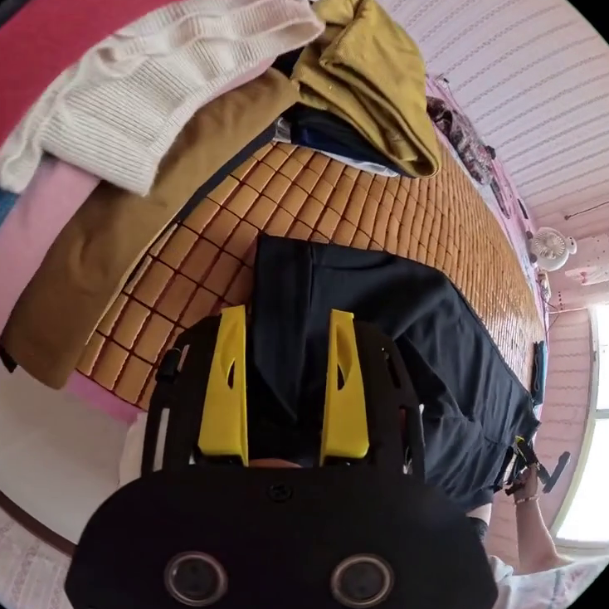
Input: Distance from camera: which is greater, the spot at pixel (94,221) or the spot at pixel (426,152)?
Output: The spot at pixel (426,152)
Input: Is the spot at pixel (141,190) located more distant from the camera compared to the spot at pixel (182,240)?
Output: No
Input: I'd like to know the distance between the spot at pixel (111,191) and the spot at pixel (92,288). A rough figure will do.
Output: 2 inches
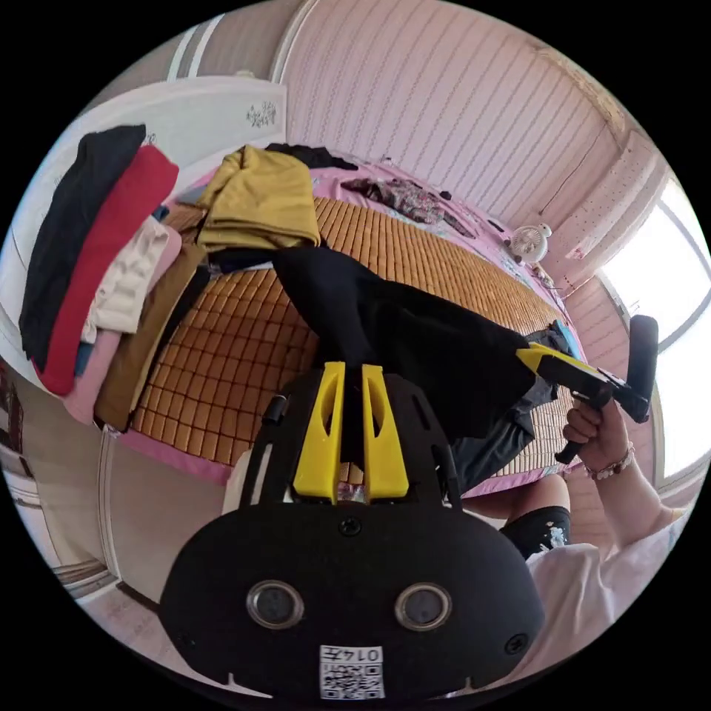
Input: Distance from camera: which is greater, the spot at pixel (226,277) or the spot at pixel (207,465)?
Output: The spot at pixel (226,277)
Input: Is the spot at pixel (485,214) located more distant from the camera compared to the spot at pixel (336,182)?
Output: Yes
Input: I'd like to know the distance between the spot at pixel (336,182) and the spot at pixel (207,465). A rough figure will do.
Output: 39 inches
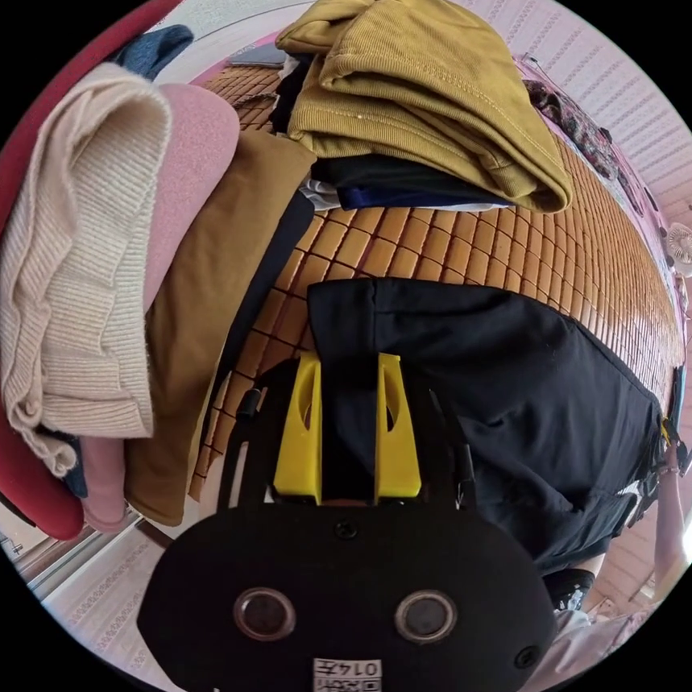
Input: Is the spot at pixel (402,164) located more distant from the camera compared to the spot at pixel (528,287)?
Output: No
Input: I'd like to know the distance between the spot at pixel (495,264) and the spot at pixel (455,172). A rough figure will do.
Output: 4 inches
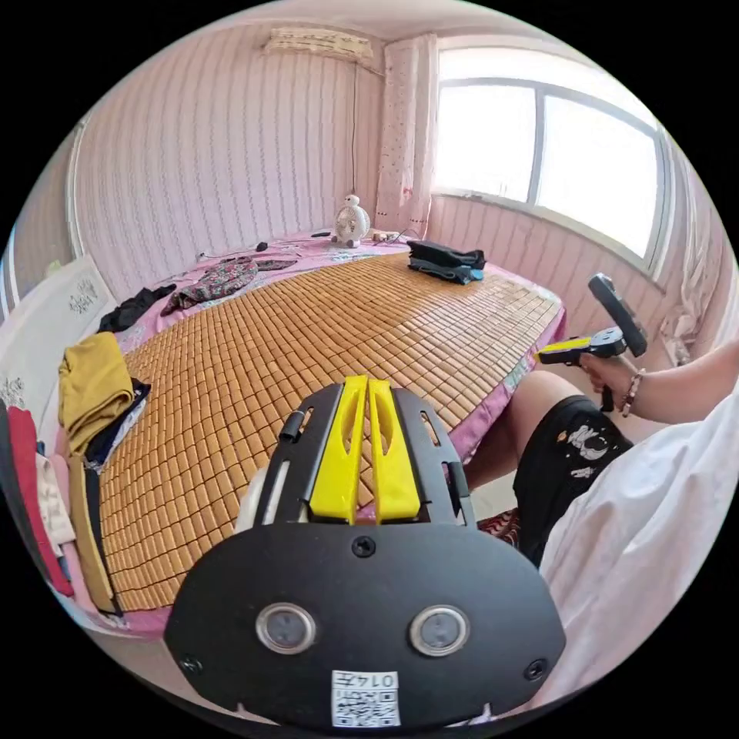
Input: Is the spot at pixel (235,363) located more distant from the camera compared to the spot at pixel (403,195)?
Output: No
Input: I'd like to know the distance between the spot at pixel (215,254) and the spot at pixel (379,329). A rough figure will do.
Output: 64 inches
